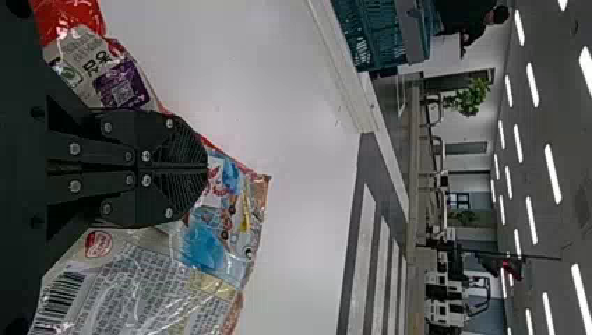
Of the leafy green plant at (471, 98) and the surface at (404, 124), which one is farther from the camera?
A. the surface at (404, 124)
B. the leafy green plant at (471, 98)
B

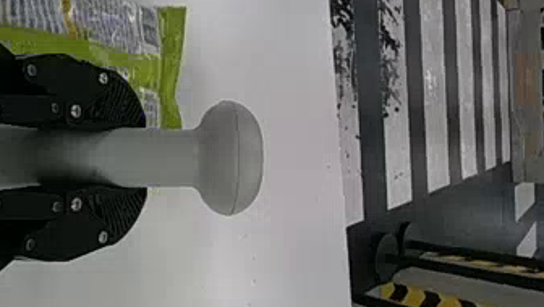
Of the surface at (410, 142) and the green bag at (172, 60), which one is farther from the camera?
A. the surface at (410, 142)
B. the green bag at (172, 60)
A

